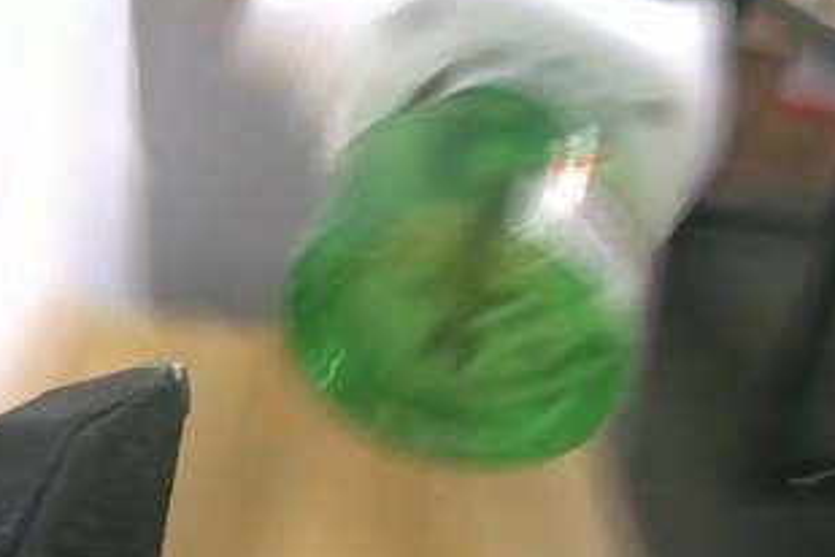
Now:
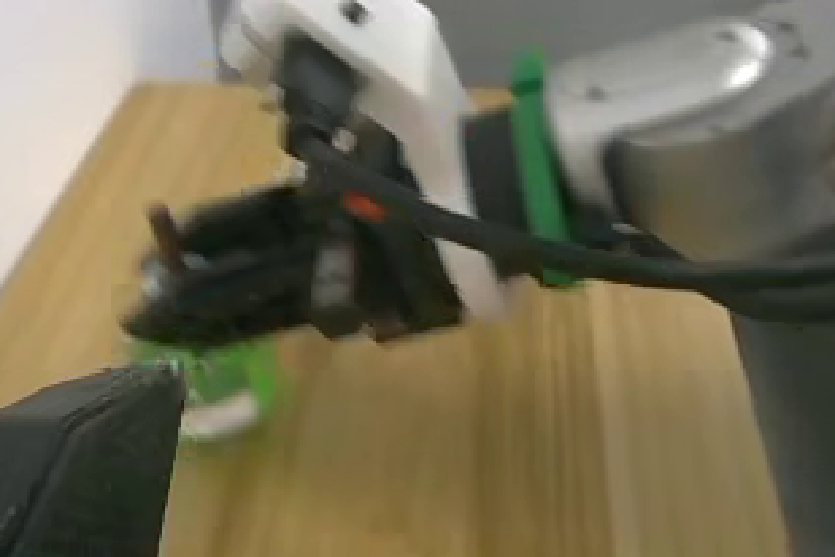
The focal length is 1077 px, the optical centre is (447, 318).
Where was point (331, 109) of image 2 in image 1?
moved
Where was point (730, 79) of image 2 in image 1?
moved
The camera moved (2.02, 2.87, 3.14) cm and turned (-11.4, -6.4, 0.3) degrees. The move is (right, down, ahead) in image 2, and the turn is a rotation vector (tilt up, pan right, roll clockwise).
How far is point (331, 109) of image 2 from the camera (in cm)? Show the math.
In image 1: it moved, so can't triangulate
Depth by eye: about 27.0 cm
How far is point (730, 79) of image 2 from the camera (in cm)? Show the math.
In image 1: it moved, so can't triangulate
Depth by eye: about 26.6 cm
